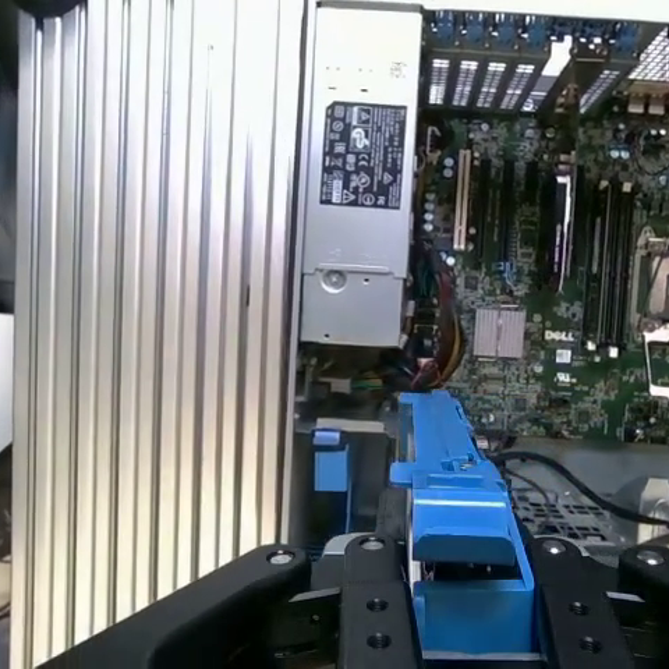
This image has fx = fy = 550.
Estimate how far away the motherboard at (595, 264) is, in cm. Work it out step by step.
True size ≈ 28.8 cm
Endpoints: (586, 436), (603, 116)
Size in pixels = √((603 − 586)² + (436 − 116)²) = 320 px
Distance = focal length × true size ÷ size in pixels = 550 × 28.8 ÷ 320 = 49.5 cm
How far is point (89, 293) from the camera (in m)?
0.53
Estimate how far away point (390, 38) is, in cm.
34.2
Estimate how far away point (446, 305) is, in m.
0.43
